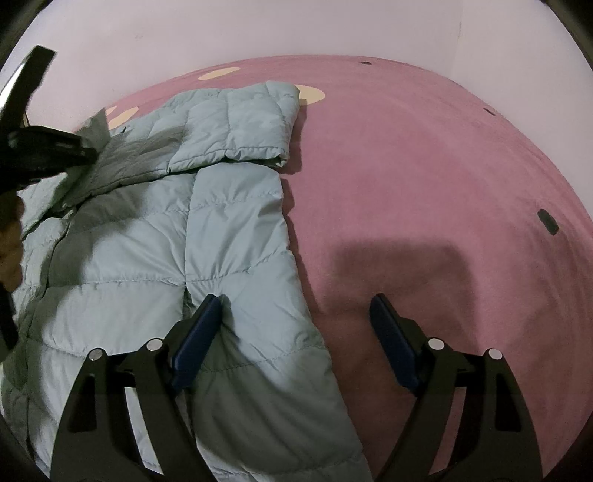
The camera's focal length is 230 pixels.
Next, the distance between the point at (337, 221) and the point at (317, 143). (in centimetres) 10.0 centimetres
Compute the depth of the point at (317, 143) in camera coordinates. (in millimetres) 205 millimetres
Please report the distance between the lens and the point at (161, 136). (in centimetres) 19.2 centimetres
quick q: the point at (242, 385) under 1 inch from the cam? no
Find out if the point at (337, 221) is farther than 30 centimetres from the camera no
